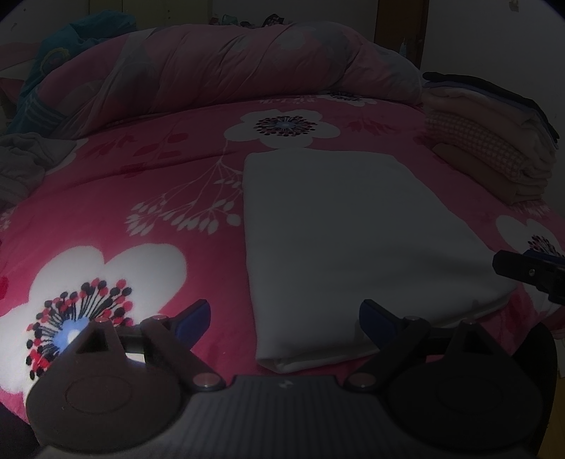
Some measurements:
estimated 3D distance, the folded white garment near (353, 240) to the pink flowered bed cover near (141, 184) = 319 millimetres
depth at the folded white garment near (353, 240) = 216 millimetres
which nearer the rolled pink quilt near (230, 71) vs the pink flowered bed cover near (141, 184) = the pink flowered bed cover
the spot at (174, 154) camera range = 432 millimetres
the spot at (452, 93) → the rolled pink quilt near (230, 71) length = 552 millimetres
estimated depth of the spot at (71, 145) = 478 millimetres
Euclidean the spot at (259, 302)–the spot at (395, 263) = 111 millimetres
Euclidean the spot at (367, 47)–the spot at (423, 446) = 1081 millimetres
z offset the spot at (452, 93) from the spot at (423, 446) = 358 millimetres
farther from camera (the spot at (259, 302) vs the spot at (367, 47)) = the spot at (367, 47)
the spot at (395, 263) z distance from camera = 198 millimetres
